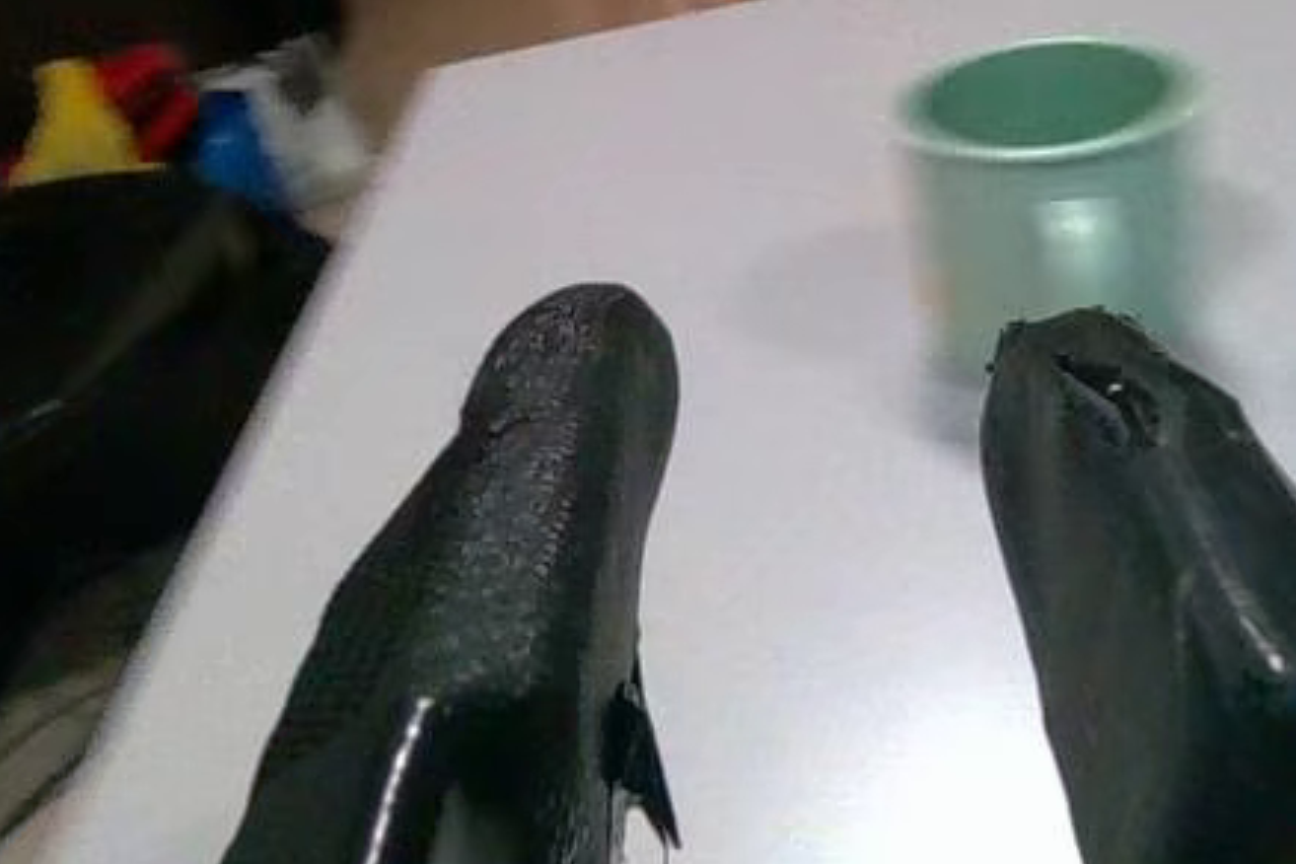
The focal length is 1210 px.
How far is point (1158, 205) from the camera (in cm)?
32.3
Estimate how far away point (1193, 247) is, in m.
0.398
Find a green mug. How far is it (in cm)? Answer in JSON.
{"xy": [1045, 235], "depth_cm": 31.3}
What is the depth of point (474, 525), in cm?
6.6
